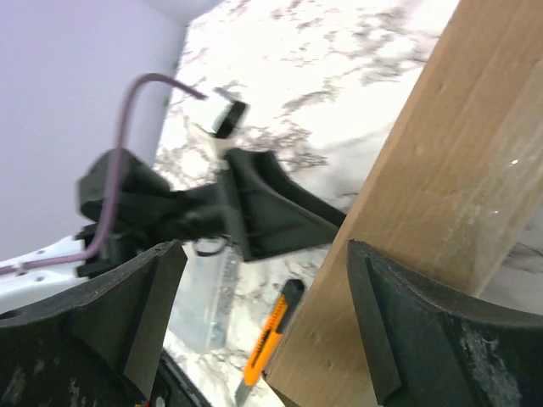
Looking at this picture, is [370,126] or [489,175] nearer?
[489,175]

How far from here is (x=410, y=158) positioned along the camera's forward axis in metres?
0.14

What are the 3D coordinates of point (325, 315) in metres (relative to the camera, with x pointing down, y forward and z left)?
(0.051, 0.153, -0.024)

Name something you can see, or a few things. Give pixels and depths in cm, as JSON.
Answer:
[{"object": "box", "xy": [442, 196], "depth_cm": 13.9}]

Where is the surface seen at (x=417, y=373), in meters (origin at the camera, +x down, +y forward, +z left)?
(0.042, 0.083, -0.036)

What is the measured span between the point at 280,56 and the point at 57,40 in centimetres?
53.0

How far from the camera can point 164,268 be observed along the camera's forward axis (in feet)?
0.44

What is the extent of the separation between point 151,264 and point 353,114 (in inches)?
13.01

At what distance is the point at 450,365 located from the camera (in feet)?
0.22

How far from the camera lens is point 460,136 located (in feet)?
0.45

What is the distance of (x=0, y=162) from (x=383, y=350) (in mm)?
846

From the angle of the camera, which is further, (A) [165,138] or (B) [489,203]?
(A) [165,138]

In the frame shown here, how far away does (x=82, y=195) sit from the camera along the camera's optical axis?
0.29 meters

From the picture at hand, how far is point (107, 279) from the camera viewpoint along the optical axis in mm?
104

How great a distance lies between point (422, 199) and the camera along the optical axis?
0.14 metres

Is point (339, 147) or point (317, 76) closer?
point (339, 147)

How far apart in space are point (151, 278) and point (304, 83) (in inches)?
16.11

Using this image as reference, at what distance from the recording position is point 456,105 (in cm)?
13.5
